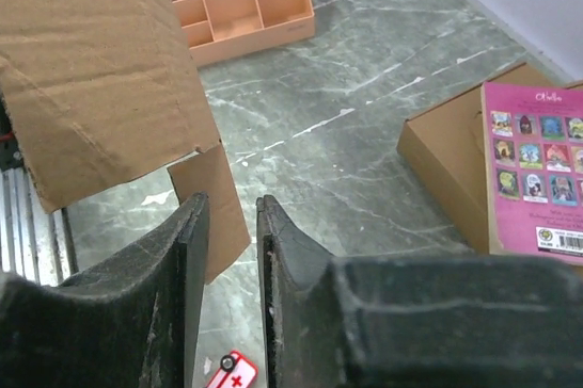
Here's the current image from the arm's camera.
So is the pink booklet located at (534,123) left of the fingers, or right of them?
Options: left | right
right

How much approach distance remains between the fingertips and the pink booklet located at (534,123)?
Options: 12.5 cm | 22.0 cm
22.0 cm

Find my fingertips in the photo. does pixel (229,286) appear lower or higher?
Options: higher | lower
lower

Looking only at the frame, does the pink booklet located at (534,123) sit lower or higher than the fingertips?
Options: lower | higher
higher

